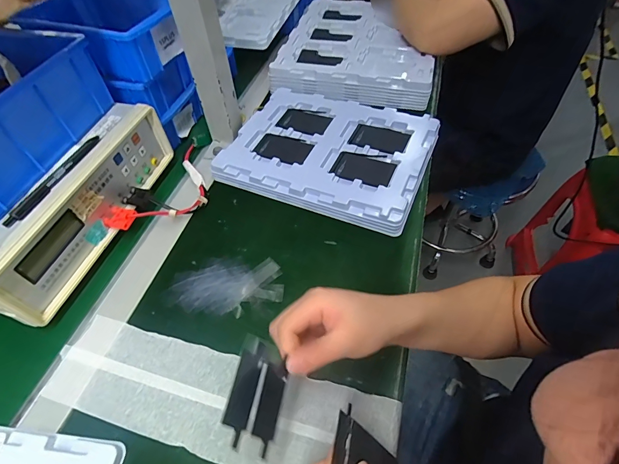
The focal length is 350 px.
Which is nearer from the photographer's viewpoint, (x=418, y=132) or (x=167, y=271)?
(x=167, y=271)

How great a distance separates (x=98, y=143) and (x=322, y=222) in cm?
28.7

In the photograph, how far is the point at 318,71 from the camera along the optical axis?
59.9 centimetres

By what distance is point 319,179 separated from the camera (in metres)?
0.467

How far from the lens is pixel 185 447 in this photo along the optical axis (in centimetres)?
30.9

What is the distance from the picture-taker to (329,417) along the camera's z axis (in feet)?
1.048

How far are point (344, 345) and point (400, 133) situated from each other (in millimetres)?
356

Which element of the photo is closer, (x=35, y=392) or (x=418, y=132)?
(x=35, y=392)

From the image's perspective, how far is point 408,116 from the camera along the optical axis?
0.534 metres

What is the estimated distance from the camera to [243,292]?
40.2 cm

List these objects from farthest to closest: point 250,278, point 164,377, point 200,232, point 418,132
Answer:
point 418,132 → point 200,232 → point 250,278 → point 164,377

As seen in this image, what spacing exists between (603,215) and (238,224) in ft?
2.684

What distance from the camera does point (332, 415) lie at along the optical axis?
321 mm

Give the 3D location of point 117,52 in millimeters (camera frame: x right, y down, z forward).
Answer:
(-230, -215, 419)

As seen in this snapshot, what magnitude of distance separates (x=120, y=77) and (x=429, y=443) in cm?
64.9

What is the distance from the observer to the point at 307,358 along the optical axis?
10.39 inches

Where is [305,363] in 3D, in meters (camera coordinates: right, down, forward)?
(-0.003, 0.098, 0.262)

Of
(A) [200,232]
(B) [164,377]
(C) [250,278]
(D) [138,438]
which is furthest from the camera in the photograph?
(A) [200,232]

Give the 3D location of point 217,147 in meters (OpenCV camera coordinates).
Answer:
(-0.144, -0.133, 0.548)

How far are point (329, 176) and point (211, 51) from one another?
219 millimetres

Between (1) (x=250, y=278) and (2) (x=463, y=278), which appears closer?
(1) (x=250, y=278)

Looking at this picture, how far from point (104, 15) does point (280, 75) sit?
0.278 meters

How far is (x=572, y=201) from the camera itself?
0.904 meters
